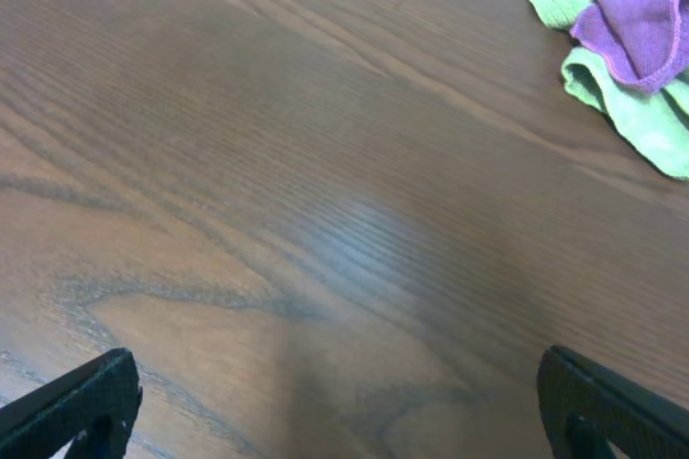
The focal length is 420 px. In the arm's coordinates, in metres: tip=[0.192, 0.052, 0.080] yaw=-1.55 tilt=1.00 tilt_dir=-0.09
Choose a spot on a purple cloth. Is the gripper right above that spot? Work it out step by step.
Purple cloth: at (648, 36)
Where the gripper would land: (291, 426)
Offset right in the picture ≈ 0.234 m
Offset up in the picture ≈ 0.254 m
Picture right, in the arm's axes = (cos(yaw), sin(yaw)) = (cos(-1.55), sin(-1.55)) = (0.021, -1.000)
Picture up, in the arm's axes = (-sin(yaw), cos(yaw)) = (1.000, 0.021)
Move = offset right * picture right + offset up * picture up = 0.234 * (0.021, -1.000) + 0.254 * (1.000, 0.021) = (0.259, -0.229) m
Target = tip + move = (0.192, 0.052) + (0.259, -0.229) = (0.451, -0.177) m
Length of the move = sqrt(0.259^2 + (-0.229)^2) = 0.346 m
Lined up (within 0.02 m)? 0.346 >= 0.02, so no
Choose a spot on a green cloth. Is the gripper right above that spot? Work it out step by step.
Green cloth: at (680, 123)
Where the gripper would land: (291, 426)
Offset right in the picture ≈ 0.277 m
Offset up in the picture ≈ 0.212 m
Picture right, in the arm's axes = (cos(yaw), sin(yaw)) = (cos(-1.55), sin(-1.55)) = (0.021, -1.000)
Picture up, in the arm's axes = (-sin(yaw), cos(yaw)) = (1.000, 0.021)
Move = offset right * picture right + offset up * picture up = 0.277 * (0.021, -1.000) + 0.212 * (1.000, 0.021) = (0.218, -0.273) m
Target = tip + move = (0.192, 0.052) + (0.218, -0.273) = (0.410, -0.221) m
Length of the move = sqrt(0.218^2 + (-0.273)^2) = 0.349 m
Lined up (within 0.02 m)? 0.349 >= 0.02, so no
